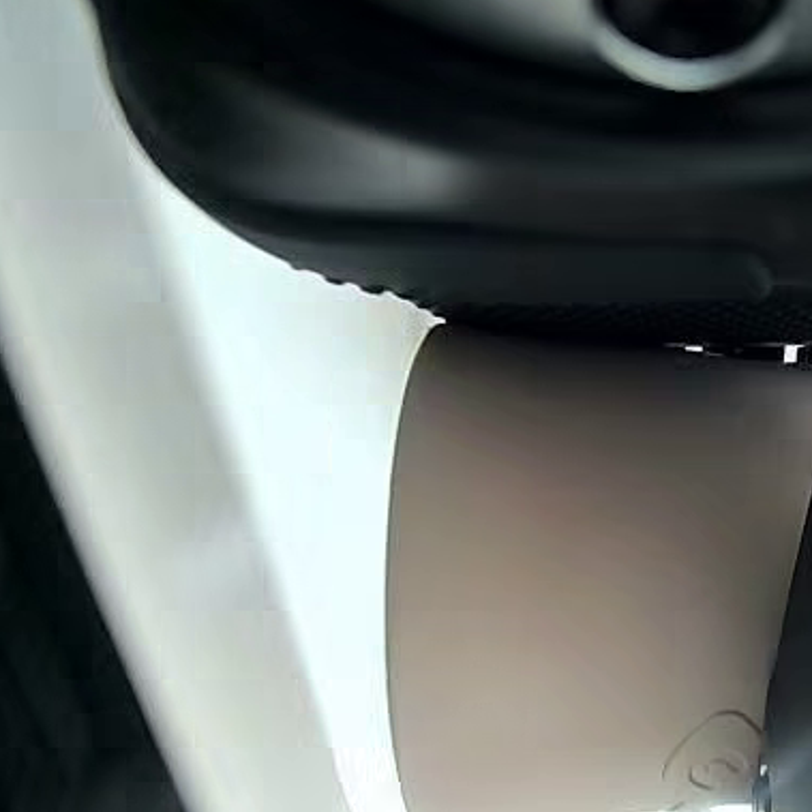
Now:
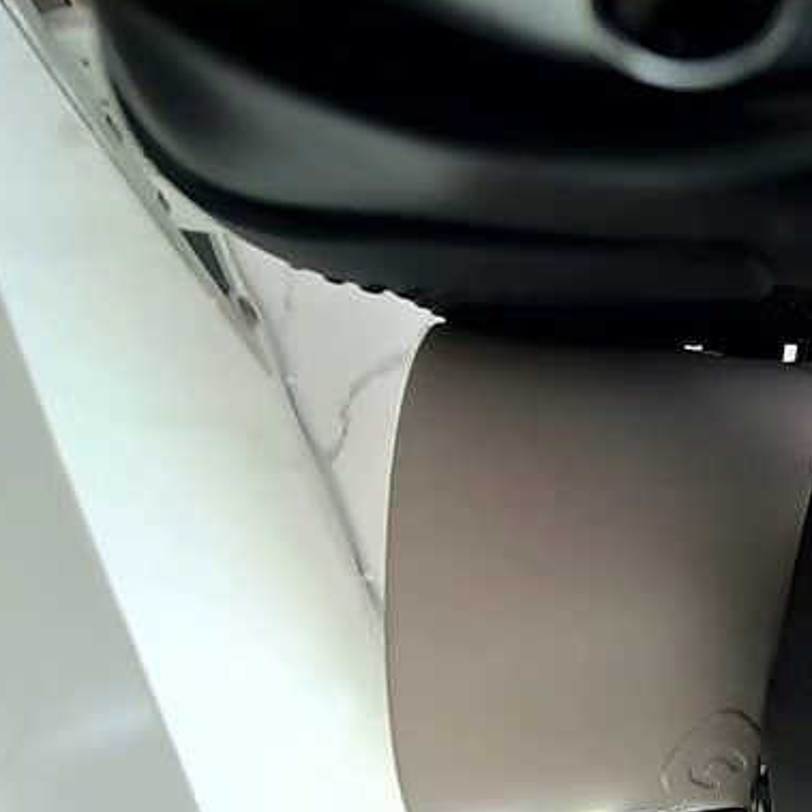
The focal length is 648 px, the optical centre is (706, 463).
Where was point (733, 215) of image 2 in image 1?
on the gripper
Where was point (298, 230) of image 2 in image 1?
on the gripper
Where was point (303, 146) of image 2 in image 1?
on the gripper
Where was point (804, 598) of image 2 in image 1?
on the gripper
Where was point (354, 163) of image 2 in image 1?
on the gripper
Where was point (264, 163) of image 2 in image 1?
on the gripper
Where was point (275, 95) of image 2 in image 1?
on the gripper
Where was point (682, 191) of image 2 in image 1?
on the gripper
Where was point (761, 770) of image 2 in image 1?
on the gripper
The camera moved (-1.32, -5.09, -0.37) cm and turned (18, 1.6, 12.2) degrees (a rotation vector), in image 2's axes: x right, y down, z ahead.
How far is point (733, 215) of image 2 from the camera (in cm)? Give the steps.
Match in image 1: it moves with the camera, so can't triangulate
Estimated depth ≈ 5.4 cm
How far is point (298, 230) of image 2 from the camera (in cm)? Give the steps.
Match in image 1: it moves with the camera, so can't triangulate
Estimated depth ≈ 5.5 cm
